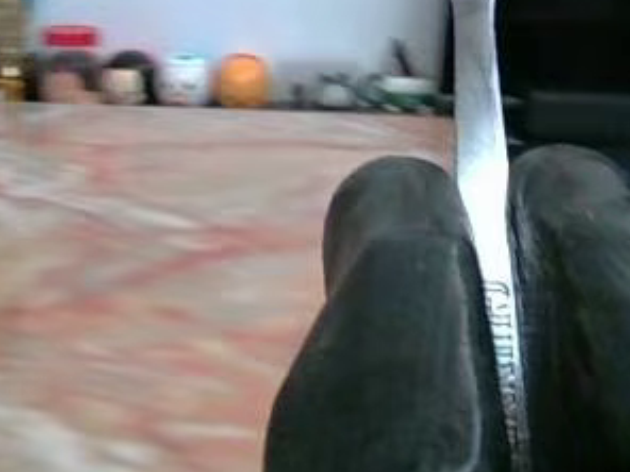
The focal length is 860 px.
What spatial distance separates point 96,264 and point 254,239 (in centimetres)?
10.0

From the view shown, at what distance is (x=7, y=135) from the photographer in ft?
2.682

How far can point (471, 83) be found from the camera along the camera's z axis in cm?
10.8

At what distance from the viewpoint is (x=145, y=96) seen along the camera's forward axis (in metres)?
1.405

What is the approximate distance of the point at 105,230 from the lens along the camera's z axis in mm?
562

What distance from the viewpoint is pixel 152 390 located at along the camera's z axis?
0.390 meters

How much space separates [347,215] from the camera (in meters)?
0.085

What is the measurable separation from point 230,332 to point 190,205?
193 millimetres

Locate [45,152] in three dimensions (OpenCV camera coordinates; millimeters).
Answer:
(-237, -75, 771)

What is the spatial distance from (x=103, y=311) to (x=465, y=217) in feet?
1.292

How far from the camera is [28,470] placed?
33.5 cm

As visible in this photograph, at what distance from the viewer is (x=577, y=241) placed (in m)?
0.073

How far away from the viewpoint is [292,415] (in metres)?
0.064

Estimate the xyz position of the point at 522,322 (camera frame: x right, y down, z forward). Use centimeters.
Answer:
(1.9, 0.8, 7.9)

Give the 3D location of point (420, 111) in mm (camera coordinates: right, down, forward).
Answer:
(179, -209, 1418)

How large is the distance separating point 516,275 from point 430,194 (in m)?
0.012
